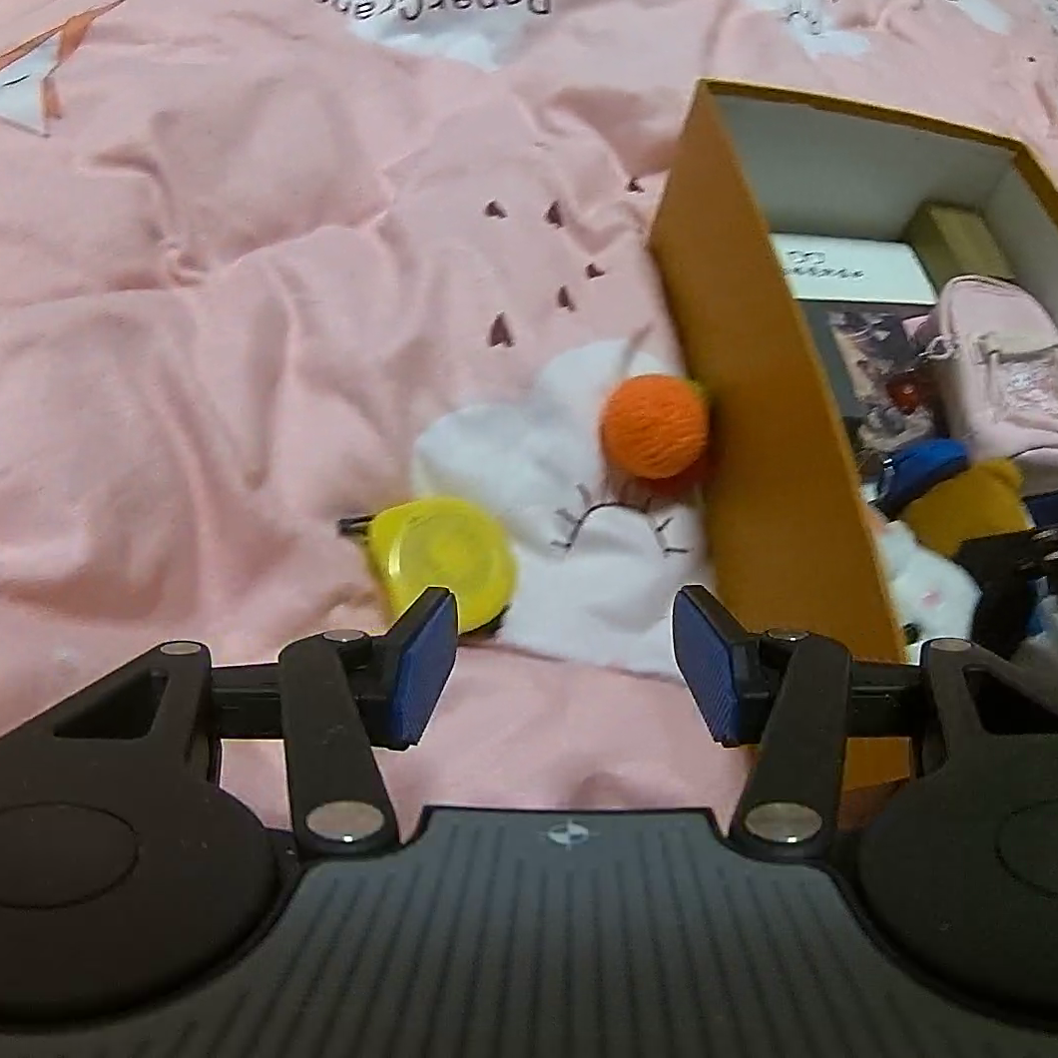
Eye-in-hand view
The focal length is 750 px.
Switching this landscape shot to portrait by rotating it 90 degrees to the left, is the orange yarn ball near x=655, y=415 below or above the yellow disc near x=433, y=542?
Above
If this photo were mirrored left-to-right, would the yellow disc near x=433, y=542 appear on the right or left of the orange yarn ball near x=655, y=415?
Right
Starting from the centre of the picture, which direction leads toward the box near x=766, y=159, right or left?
Right
